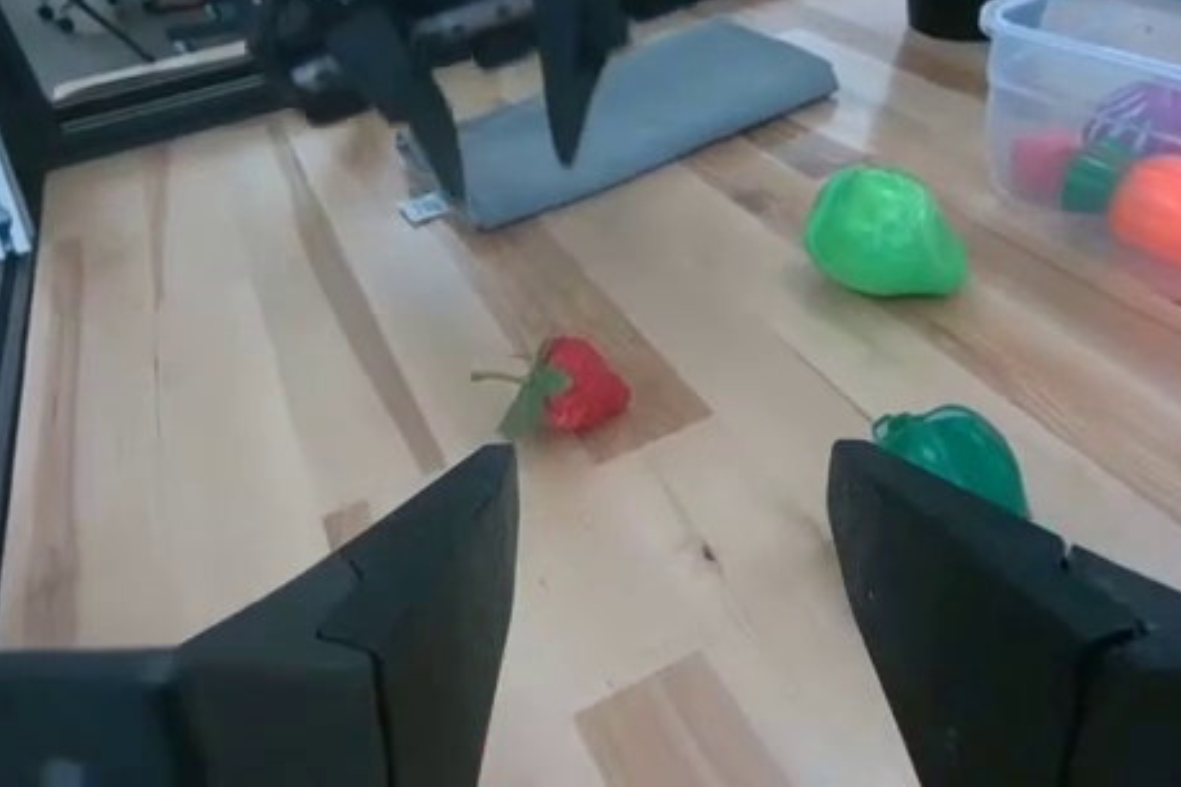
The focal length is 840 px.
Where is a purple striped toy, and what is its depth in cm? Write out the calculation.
Pixel: (1156, 119)
Endpoints: (1156, 152), (1163, 85)
Size in the image = √((1163 - 1156)² + (152 - 85)²) = 67 px
Real size ≈ 2.5 cm
Depth = focal length × real size / size in the image = 840 × 2.5 / 67 = 31.3 cm
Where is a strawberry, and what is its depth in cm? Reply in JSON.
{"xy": [575, 389], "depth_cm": 27.6}
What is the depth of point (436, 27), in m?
0.33
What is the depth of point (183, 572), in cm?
25.9
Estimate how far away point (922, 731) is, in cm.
8.4
